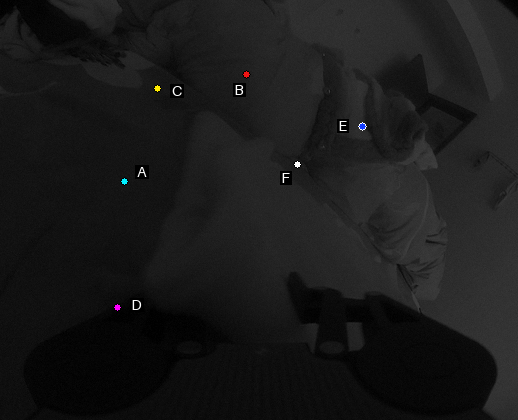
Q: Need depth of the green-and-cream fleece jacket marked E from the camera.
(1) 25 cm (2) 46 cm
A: 2
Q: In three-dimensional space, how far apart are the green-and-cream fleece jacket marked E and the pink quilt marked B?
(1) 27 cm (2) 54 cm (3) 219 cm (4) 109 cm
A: 1
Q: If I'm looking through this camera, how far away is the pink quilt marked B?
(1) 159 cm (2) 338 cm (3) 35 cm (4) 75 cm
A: 3
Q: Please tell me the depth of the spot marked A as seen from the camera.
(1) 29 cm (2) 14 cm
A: 2
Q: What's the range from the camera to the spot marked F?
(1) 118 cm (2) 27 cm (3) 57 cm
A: 3
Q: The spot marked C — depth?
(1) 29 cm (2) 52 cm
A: 1
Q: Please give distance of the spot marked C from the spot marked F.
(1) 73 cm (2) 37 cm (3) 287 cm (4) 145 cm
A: 2
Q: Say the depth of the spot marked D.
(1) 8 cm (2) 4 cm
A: 1
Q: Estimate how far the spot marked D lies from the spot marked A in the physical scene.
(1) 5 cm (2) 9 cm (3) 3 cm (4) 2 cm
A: 2
